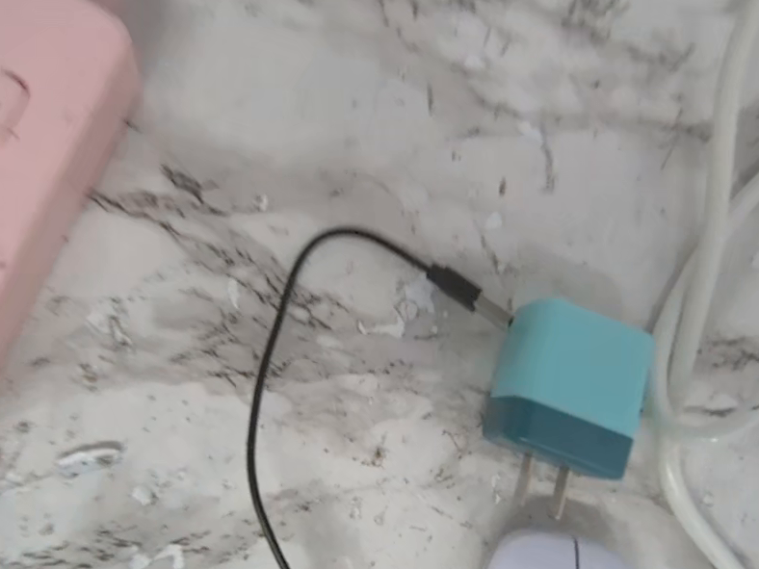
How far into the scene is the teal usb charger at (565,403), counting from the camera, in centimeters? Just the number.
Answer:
19.0
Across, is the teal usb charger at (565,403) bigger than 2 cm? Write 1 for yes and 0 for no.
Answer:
1
